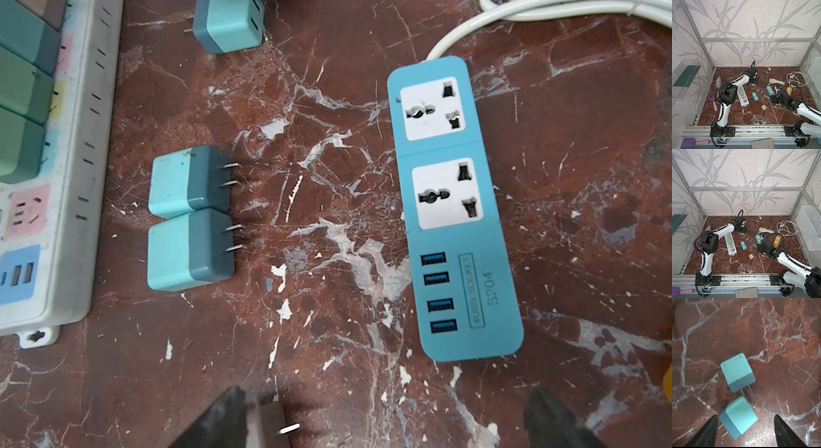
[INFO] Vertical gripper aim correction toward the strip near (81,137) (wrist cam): up
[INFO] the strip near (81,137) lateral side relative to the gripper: left
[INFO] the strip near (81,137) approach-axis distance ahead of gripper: 191 mm
